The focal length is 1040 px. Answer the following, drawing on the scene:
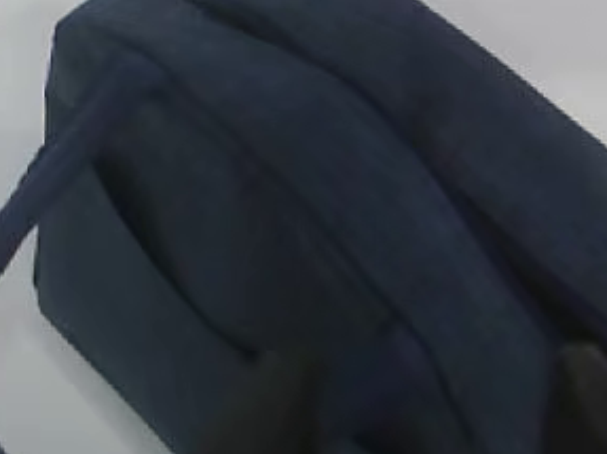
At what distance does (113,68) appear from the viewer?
0.963 ft

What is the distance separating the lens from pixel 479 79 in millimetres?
320

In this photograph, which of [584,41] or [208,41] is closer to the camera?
[208,41]

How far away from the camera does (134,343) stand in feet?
1.24

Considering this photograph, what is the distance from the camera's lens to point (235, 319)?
0.32m

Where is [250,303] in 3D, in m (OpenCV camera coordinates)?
(-0.015, 0.022, 0.313)

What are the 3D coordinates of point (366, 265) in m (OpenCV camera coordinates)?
(0.017, 0.010, 0.272)

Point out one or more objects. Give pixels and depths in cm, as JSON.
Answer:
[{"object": "lunch bag", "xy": [373, 161], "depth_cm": 28.6}]

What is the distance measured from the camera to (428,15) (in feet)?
1.09

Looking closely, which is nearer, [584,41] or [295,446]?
[295,446]

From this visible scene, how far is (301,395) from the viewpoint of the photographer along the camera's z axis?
105mm

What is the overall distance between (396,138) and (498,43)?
0.33 m

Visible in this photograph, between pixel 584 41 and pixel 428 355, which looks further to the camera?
pixel 584 41

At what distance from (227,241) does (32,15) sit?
0.28 meters

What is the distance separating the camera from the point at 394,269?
0.27 metres

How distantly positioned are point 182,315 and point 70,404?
11.9cm

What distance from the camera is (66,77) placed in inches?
12.69

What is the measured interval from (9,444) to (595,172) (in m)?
0.25
